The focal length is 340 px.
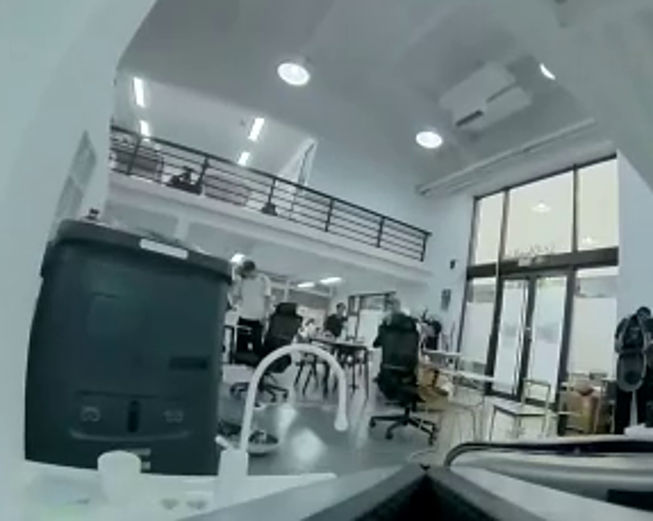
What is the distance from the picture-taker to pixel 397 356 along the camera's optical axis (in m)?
3.081

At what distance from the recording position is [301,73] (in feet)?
17.577

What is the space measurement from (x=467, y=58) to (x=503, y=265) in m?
3.578

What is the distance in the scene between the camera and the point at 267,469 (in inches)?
75.18

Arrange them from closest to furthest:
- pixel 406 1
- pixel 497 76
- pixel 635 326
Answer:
pixel 635 326 < pixel 406 1 < pixel 497 76

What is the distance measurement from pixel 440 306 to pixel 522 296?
5.660ft

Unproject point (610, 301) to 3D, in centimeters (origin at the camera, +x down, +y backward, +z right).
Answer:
(50.7, -383.4, 405.9)

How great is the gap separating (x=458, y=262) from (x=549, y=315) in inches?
87.22

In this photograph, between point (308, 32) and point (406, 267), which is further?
point (406, 267)

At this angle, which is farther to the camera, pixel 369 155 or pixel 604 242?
pixel 369 155

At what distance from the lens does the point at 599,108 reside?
5.046 ft

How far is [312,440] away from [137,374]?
2.036m

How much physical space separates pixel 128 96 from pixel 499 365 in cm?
775.1

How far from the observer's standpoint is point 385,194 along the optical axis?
705.0cm

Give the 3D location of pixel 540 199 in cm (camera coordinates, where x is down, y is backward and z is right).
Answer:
(-121.3, -535.9, 374.9)

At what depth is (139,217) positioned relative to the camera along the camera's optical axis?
17.327 ft

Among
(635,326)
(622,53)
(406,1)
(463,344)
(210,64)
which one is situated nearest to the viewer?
(622,53)

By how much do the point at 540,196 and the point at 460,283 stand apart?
2.267 m

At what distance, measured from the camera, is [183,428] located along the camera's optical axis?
37.16 inches

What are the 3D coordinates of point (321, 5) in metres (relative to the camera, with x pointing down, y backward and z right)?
(-3.303, -4.086, -0.211)

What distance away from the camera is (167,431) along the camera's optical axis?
0.911m

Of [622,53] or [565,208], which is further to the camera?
[565,208]

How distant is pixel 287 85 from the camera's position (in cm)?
562.8
